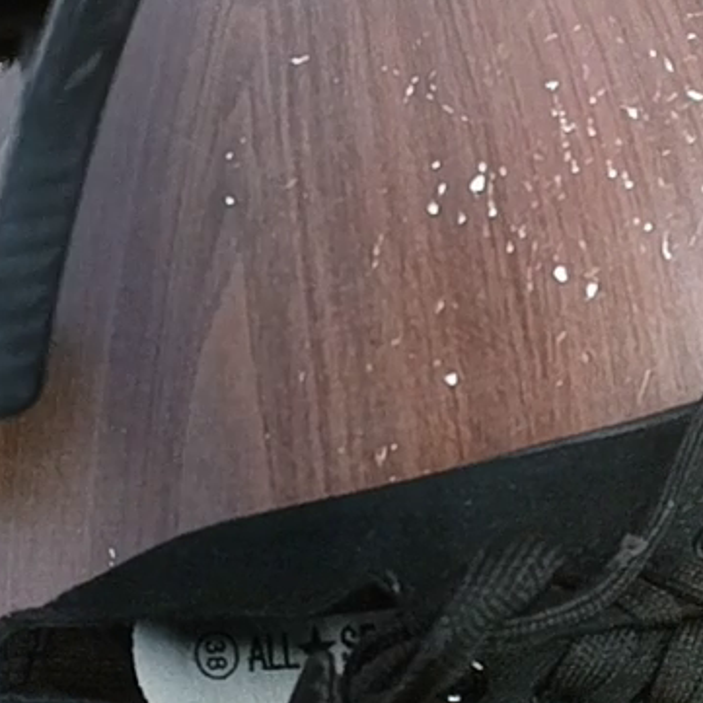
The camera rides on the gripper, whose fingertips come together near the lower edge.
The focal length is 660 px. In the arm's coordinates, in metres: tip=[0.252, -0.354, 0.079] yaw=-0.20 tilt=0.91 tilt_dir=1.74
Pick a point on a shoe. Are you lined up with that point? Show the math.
Shoe: at (686, 596)
Spot straight below the gripper: (464, 654)
Offset right in the picture ≈ 0.052 m
Offset up in the picture ≈ 0.012 m
Picture right, in the arm's axes = (cos(yaw), sin(yaw)) = (cos(-0.20), sin(-0.20)) = (0.980, -0.199)
Picture up, in the arm's axes = (-sin(yaw), cos(yaw)) = (0.199, 0.980)
Move = offset right × picture right + offset up × picture up = 0.052 × (0.980, -0.199) + 0.012 × (0.199, 0.980) = (0.053, 0.001) m
Goal = tip + move = (0.252, -0.354) + (0.053, 0.001) = (0.305, -0.353) m
Distance to move = √(0.053² + 0.001²) = 0.053 m
Lined up (within 0.02 m)? 0.053 ≥ 0.02, so no
